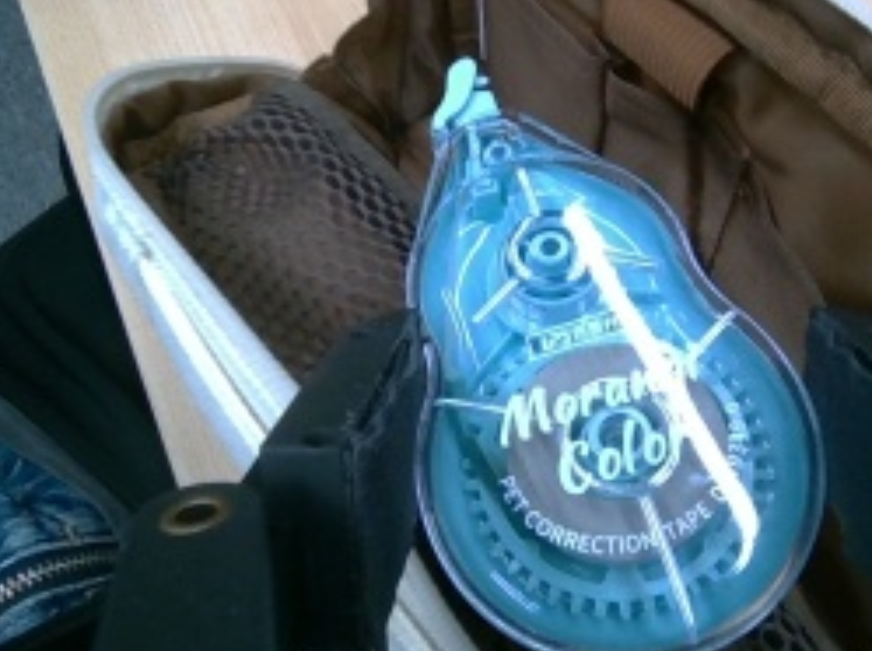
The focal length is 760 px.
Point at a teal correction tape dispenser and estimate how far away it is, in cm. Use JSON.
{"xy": [618, 474], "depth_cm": 8.0}
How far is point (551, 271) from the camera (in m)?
0.09
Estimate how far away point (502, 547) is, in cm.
8.2
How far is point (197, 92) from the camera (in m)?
0.17
